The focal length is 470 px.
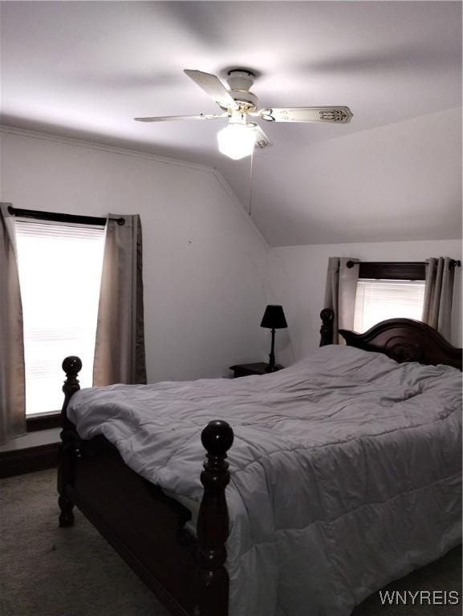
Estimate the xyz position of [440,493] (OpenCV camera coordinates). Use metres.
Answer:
(1.00, 0.89, 2.27)

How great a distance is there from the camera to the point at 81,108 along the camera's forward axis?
2838mm

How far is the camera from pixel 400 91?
233 centimetres

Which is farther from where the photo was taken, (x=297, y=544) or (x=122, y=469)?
(x=122, y=469)

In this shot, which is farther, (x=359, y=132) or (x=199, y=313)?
(x=199, y=313)

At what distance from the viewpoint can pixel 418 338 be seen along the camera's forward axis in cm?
322

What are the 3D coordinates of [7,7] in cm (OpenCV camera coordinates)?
(-82, -111, 175)

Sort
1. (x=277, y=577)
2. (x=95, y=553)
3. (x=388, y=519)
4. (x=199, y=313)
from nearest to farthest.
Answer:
(x=277, y=577) → (x=388, y=519) → (x=95, y=553) → (x=199, y=313)

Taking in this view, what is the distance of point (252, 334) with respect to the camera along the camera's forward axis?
470 centimetres

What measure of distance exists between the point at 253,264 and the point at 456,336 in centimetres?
206

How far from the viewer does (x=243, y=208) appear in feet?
14.8

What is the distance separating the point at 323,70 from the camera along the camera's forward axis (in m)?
2.15

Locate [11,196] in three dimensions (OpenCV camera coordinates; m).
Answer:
(-1.52, -0.78, 3.29)

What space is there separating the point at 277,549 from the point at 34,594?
1.21 m

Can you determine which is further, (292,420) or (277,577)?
(292,420)

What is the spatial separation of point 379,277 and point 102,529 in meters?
2.59

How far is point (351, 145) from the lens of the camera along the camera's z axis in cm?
311

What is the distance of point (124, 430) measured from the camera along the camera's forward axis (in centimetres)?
214

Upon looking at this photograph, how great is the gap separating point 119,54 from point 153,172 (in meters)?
1.86

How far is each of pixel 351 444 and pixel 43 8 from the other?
6.91ft

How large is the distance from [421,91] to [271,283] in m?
2.57

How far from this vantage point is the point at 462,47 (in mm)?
1874

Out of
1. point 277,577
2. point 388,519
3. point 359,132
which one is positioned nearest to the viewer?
point 277,577
